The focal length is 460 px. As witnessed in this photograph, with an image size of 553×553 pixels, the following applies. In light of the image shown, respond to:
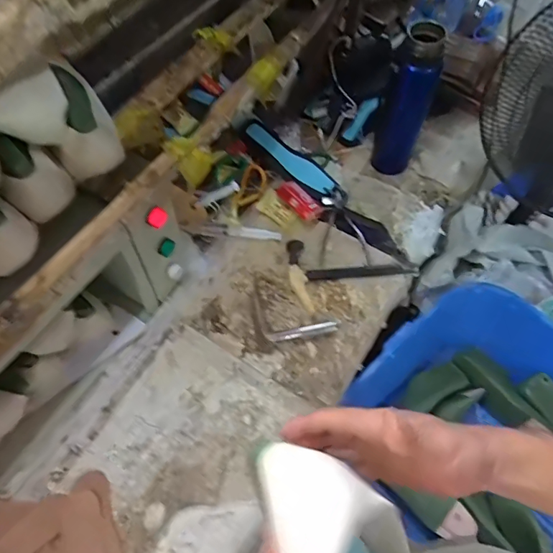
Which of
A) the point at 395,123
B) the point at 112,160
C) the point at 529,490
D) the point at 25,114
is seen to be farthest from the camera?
the point at 395,123

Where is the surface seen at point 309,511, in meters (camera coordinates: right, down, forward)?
(0.021, 0.145, 0.282)

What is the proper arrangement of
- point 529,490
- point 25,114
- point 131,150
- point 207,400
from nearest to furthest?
1. point 529,490
2. point 25,114
3. point 131,150
4. point 207,400

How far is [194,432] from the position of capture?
684mm

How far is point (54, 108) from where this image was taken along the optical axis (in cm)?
47.5

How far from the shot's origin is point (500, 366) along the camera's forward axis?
0.95 metres

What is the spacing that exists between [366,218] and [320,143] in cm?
20.7

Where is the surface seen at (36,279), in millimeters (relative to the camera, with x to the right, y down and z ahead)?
(-252, 3, 479)

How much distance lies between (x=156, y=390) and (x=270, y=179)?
45.1 cm

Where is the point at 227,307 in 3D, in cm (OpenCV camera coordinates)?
(-8.5, 5.3, 79.1)

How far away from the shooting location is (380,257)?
840 millimetres

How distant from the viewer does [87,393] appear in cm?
72.0

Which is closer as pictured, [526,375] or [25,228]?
[25,228]

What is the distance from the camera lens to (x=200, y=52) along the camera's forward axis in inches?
25.99

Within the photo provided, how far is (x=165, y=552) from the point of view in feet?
2.00

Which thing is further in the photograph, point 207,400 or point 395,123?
point 395,123

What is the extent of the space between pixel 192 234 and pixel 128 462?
1.271 ft

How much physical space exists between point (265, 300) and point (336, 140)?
40.0 centimetres

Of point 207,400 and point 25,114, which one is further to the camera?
point 207,400

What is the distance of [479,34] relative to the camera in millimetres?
1029

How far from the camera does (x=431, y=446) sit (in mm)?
306

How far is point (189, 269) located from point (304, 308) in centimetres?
21.7

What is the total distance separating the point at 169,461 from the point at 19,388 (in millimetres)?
233
